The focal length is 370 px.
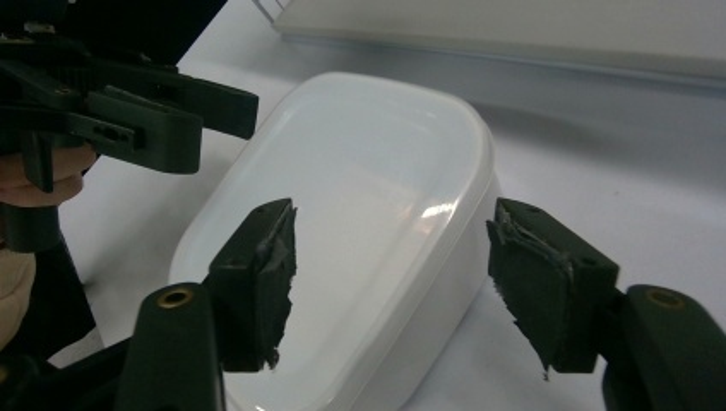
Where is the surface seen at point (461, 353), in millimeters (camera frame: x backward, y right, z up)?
(-151, 40, -61)

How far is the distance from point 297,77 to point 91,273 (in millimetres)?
249

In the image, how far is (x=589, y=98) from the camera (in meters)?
0.172

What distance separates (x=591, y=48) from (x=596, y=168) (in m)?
0.056

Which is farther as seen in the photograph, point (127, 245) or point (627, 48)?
point (127, 245)

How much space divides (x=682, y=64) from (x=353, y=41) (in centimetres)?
20.1

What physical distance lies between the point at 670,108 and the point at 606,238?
6.3 cm

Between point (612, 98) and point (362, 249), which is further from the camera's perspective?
point (612, 98)

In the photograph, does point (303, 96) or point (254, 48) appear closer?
point (303, 96)

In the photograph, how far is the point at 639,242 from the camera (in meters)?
0.138

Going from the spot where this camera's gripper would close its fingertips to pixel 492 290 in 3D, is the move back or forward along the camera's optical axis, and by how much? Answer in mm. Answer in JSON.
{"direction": "forward", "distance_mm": 44}

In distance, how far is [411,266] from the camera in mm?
108

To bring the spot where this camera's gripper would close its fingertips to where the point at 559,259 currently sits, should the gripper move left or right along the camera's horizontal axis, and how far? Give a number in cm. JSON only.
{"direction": "right", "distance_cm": 3.0}

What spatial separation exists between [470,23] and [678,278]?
0.531 ft

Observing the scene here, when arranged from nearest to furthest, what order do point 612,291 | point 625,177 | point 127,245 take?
point 612,291
point 625,177
point 127,245

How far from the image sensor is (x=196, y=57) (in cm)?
42.8

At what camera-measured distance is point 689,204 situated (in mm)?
135

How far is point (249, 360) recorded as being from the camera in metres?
0.071

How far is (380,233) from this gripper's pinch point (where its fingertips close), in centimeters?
0.7

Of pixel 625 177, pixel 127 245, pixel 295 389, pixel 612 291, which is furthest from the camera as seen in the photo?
pixel 127 245

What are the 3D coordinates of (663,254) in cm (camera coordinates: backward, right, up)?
(-13.2, 10.8, -1.8)

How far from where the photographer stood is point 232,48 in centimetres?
39.1

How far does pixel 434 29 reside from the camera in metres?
0.225

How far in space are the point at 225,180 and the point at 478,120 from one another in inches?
4.61

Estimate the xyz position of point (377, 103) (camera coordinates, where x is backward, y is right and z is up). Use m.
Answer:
(-0.145, 0.006, 0.040)

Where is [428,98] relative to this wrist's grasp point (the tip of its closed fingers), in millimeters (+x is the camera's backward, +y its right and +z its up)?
(-20, 15, 44)

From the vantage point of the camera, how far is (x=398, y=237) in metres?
0.115
